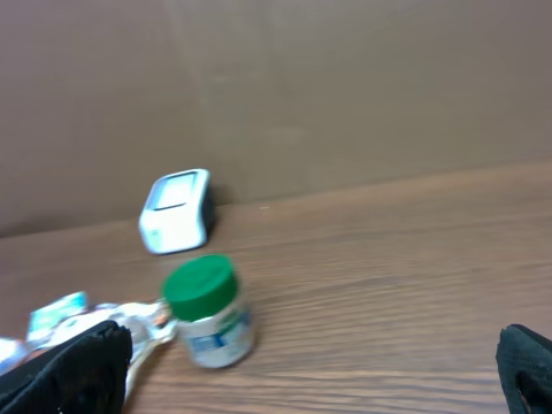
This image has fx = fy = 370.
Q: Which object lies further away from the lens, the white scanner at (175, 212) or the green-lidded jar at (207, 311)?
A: white scanner
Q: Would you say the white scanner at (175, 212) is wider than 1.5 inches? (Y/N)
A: Y
